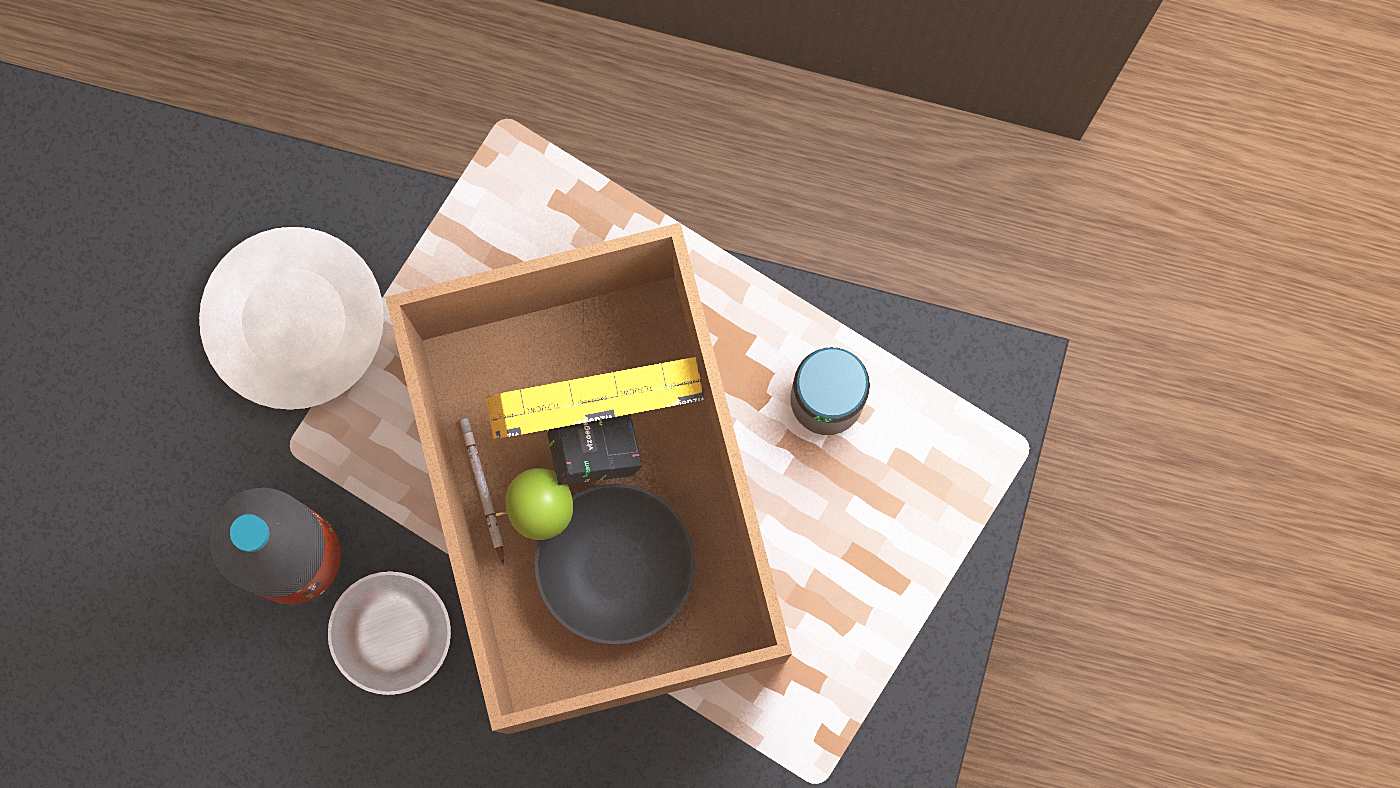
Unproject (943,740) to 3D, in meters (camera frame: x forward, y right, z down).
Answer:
(2.842, 0.221, 0.315)

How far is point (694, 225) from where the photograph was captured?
361.1 centimetres

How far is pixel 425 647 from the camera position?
9.339ft

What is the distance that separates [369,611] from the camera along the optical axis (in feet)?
9.36

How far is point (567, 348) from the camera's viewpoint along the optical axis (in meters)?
2.88

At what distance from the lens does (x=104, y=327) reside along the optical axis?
2.89 metres

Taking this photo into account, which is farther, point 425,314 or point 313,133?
point 313,133

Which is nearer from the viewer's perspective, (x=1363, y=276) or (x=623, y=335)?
(x=623, y=335)

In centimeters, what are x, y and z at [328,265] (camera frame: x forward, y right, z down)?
(288.5, -34.3, -11.9)

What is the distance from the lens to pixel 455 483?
2.83 metres

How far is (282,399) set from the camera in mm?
2863

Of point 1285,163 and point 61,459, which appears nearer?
point 61,459

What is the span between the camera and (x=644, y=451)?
9.418ft

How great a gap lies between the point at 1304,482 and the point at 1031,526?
0.32 meters

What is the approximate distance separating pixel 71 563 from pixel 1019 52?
1.13 m

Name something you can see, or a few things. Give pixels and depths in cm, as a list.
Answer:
- bottle (277, 547): 258.8 cm
- pen (482, 487): 285.8 cm

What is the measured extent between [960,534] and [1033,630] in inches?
28.26

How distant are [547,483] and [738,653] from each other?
24.5 centimetres
